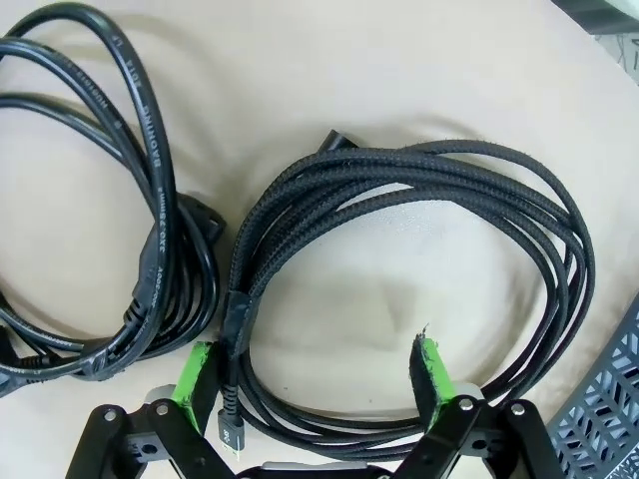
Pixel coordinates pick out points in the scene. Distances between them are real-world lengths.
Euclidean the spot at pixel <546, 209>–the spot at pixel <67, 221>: 20 cm
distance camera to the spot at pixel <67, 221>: 13 cm
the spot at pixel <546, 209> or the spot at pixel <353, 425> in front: the spot at pixel <546, 209>
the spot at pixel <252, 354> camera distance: 16 cm
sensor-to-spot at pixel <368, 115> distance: 12 cm
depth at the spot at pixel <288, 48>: 11 cm
